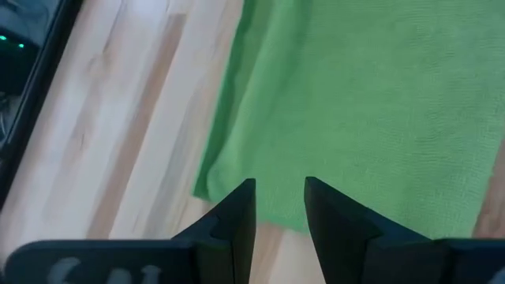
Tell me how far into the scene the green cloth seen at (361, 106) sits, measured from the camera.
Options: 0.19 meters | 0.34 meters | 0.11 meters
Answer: 0.19 meters
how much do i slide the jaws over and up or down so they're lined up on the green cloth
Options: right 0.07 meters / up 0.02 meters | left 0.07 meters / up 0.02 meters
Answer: right 0.07 meters / up 0.02 meters
